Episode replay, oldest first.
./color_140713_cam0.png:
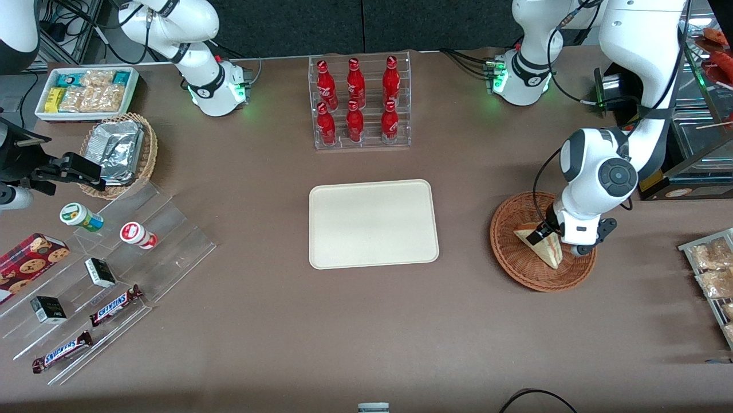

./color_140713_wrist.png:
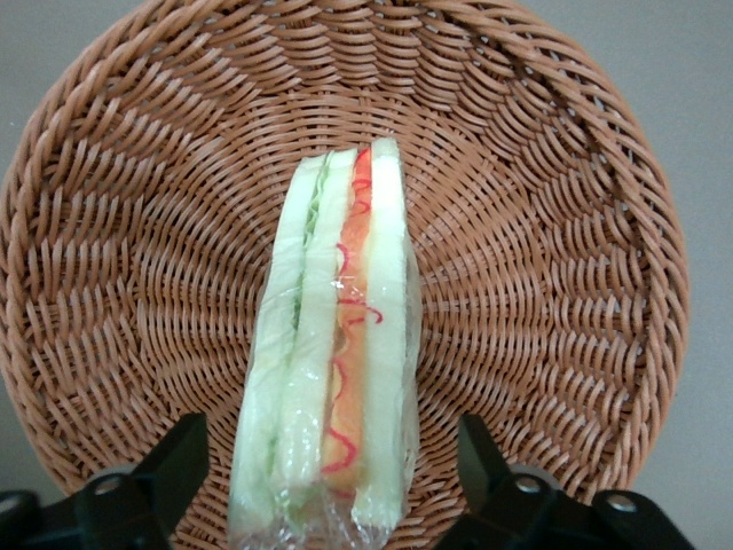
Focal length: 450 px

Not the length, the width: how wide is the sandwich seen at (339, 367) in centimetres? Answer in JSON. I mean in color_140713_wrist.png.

{"value_cm": 5.3}

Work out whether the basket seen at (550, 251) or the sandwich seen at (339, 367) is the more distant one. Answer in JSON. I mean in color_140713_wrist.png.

{"value": "basket"}

